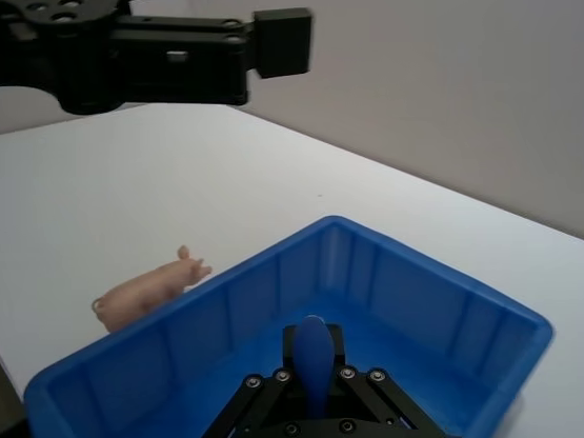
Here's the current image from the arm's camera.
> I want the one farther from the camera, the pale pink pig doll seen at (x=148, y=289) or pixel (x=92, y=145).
pixel (x=92, y=145)
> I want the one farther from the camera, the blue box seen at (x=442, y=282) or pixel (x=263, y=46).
the blue box seen at (x=442, y=282)
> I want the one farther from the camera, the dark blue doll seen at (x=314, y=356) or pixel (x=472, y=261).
pixel (x=472, y=261)
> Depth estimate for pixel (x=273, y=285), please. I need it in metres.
about 0.309 metres
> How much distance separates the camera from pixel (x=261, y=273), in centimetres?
about 29.5 centimetres
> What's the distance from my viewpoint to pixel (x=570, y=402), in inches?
about 11.0 inches
